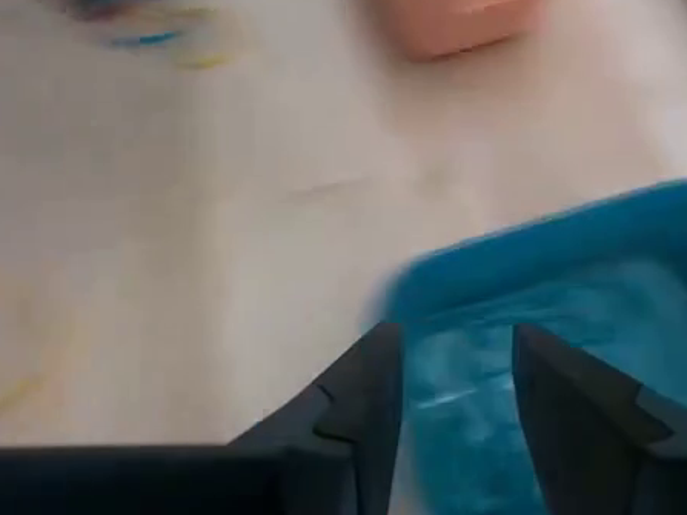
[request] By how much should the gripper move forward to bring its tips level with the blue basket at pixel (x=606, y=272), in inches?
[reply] ~4.4 inches
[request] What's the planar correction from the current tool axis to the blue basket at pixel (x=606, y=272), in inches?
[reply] right 3.0 inches, then down 1.2 inches
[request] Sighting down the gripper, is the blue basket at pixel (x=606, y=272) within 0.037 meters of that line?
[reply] no
